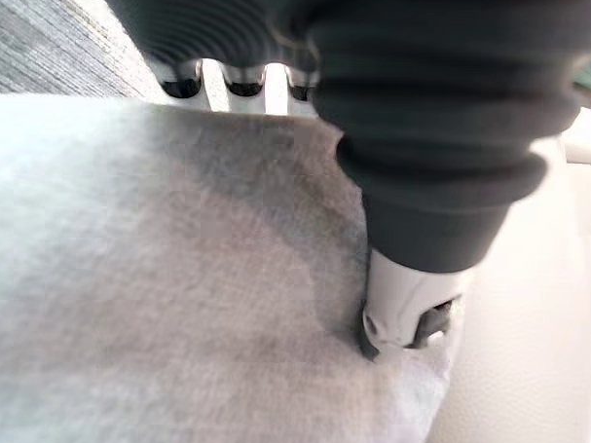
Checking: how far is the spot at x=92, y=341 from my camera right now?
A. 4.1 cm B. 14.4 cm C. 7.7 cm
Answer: C. 7.7 cm
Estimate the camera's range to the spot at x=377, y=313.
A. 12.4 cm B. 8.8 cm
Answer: B. 8.8 cm
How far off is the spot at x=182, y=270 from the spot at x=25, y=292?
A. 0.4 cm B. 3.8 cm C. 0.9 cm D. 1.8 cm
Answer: B. 3.8 cm
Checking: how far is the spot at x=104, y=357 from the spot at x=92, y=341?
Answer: 0.6 cm
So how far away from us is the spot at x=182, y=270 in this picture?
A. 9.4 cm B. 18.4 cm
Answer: A. 9.4 cm
